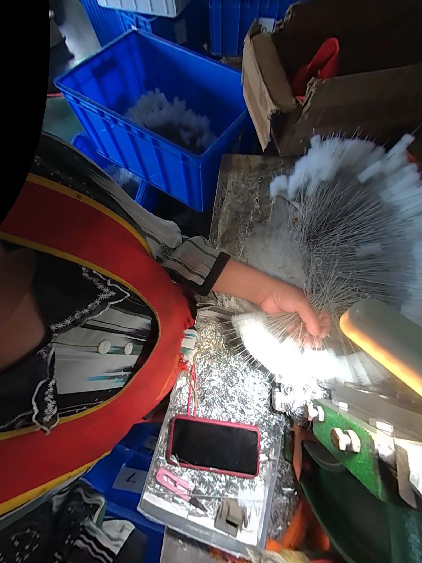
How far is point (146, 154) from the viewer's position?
2.194 feet

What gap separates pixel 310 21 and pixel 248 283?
638mm

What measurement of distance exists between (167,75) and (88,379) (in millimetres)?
1104

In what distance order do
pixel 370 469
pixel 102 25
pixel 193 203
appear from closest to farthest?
pixel 370 469 → pixel 193 203 → pixel 102 25

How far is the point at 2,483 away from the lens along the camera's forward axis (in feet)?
0.493

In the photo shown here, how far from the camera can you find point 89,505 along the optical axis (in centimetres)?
24.6

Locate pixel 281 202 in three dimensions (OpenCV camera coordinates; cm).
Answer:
(18.8, -21.0, 51.4)

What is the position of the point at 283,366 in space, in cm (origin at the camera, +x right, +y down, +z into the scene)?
(11.8, 13.8, 31.2)

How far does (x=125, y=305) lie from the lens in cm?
21.6

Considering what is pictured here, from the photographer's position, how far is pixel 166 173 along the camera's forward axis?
0.689m

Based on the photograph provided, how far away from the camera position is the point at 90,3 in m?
1.449

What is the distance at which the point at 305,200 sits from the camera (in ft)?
1.565

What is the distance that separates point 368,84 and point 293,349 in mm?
526

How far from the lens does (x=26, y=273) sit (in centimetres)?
14.9

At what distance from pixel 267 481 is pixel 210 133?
3.669 ft

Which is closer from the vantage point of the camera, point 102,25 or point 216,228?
point 216,228

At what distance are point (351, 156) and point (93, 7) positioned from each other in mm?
2393

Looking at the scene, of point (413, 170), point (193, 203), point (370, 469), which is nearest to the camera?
point (370, 469)

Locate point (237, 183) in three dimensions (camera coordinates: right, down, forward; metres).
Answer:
(0.074, -0.274, 0.538)

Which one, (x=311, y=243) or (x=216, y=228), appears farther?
(x=216, y=228)

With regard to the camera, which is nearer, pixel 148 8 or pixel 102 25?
pixel 148 8

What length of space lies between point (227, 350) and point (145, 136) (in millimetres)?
658

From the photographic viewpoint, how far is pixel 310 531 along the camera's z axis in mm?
307
